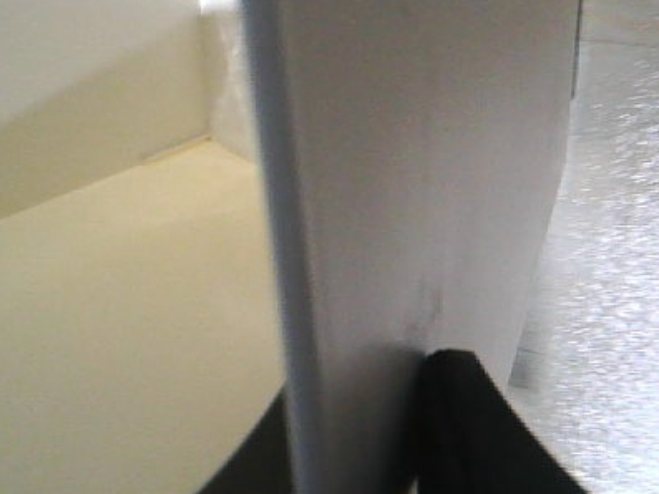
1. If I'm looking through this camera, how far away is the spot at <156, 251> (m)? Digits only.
0.388
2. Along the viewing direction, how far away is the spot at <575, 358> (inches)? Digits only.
26.7
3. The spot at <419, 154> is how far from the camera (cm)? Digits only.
9.7
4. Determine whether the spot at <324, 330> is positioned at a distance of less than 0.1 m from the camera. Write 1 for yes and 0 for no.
1
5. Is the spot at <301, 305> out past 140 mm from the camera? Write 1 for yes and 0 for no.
0
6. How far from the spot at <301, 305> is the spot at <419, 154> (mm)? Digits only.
32
